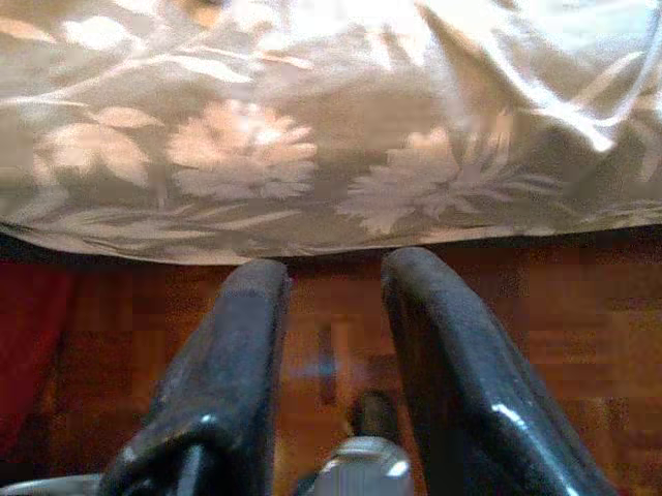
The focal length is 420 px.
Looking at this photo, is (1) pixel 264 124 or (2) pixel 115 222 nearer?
(1) pixel 264 124

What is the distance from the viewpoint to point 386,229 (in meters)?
0.49

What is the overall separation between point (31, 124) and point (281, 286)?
1.130ft

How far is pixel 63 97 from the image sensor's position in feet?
1.03

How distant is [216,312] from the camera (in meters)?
0.07

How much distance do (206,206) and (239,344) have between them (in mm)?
386

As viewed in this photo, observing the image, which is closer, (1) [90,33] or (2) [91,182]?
(1) [90,33]

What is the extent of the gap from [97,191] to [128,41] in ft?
0.50

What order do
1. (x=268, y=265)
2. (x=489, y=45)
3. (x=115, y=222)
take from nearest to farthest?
(x=268, y=265) < (x=489, y=45) < (x=115, y=222)

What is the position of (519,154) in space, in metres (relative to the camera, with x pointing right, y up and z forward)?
(0.158, 0.073, 0.336)

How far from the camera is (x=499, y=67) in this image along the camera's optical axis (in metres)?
0.30

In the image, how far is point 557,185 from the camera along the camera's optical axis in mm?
385

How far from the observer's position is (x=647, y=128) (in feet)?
1.02

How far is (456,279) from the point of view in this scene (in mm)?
80

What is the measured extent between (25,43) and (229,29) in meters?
0.15

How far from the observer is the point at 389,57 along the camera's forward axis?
0.30 m

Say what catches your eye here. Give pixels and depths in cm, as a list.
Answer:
- floral bedsheet [309, 134]: 32.6 cm

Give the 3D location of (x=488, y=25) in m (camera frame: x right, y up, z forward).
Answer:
(0.117, 0.157, 0.294)
